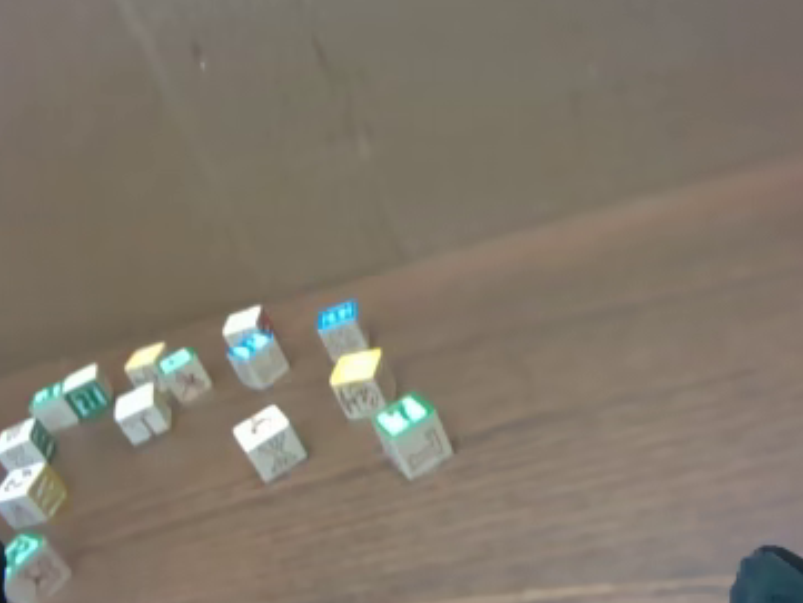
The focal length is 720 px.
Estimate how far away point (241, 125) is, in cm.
61.8
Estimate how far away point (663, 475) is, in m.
0.330
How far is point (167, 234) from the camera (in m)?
0.687
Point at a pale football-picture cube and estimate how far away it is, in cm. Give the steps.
Pixel: (30, 497)
Edge pixels: (13, 473), (47, 519)
Size in pixels = √((47 - 13)² + (519 - 473)²) = 57 px
Actual size ≈ 4.1 cm
Distance = focal length × actual size / size in pixels = 720 × 4.1 / 57 = 51.8 cm
